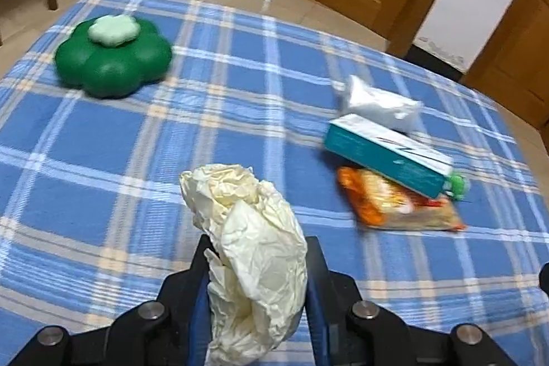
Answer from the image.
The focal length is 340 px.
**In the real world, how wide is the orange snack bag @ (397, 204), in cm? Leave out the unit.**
3.0

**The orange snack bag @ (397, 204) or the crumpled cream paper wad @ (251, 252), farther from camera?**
orange snack bag

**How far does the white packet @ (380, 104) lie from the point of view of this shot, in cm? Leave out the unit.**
27.9

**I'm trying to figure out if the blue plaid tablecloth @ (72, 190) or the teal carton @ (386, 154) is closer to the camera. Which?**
blue plaid tablecloth

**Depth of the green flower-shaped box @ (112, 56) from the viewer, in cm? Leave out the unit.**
22.4

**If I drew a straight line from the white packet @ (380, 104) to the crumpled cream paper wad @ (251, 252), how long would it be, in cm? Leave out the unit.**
22.4

